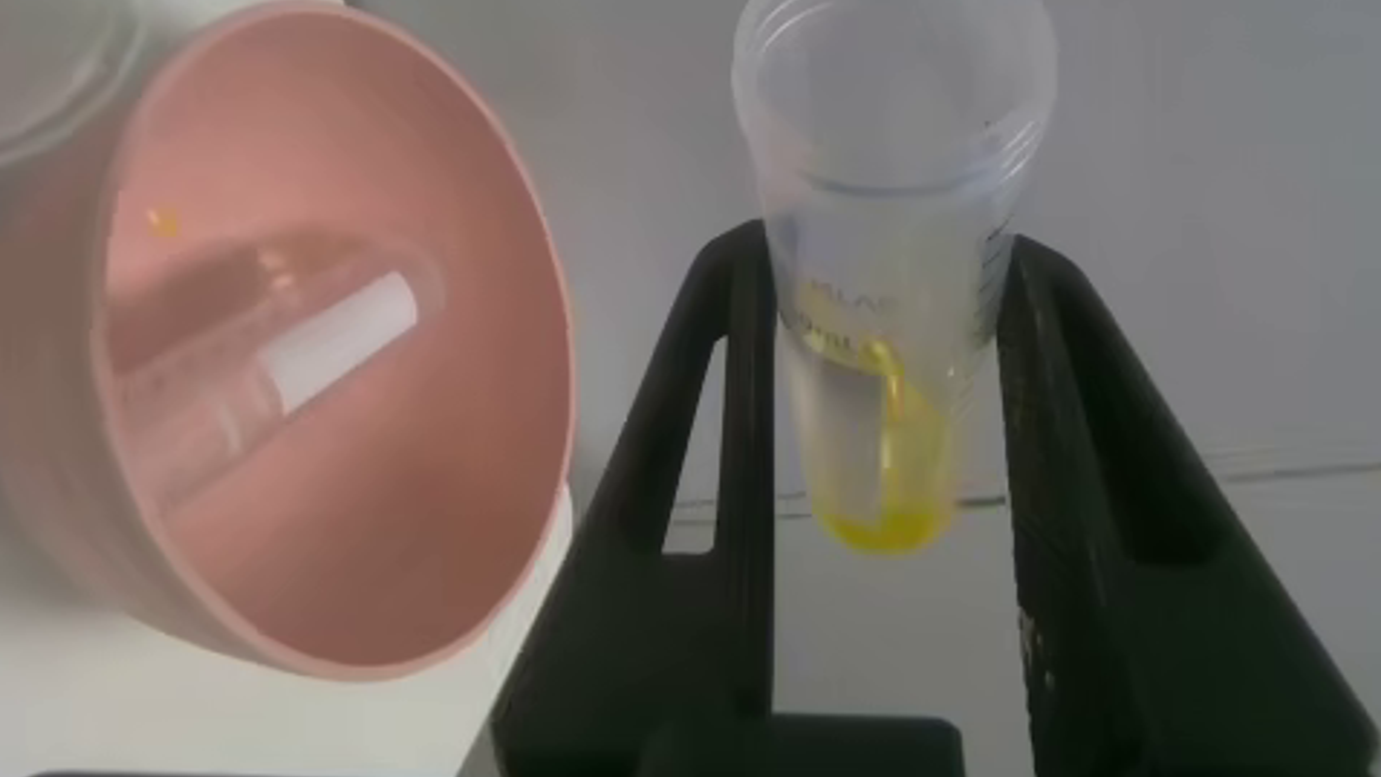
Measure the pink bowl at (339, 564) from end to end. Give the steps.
Real size ≈ 13.1 cm
Edge pixels: (96, 131), (500, 603)
Apparent size = sqrt((500 - 96)^2 + (603 - 131)^2) = 621 px
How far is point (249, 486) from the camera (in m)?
0.23
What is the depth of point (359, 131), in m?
0.24
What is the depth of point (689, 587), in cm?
7.6
